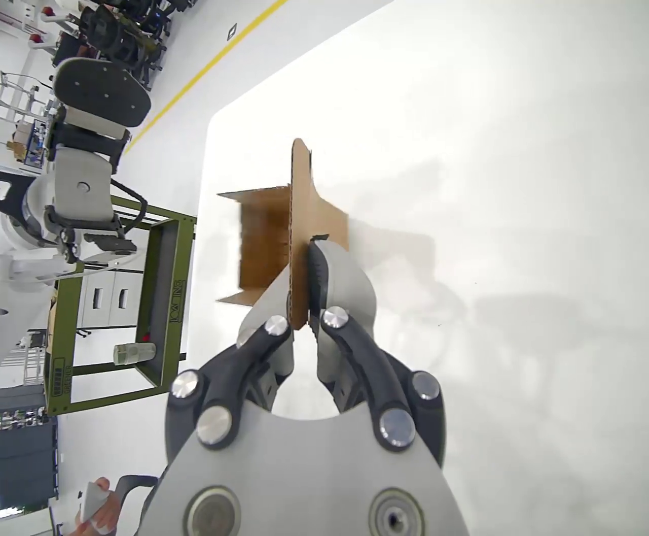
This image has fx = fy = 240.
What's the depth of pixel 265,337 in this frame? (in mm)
It's roughly 80 millimetres from the lens.
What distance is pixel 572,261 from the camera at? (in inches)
6.3 inches or so.
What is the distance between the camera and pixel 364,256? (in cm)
Depth: 26.8 centimetres.
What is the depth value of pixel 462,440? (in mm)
Somewhere near 195 millimetres.
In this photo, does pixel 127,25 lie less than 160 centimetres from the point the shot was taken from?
No
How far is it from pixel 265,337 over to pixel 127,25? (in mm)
Estimated: 4348 millimetres.
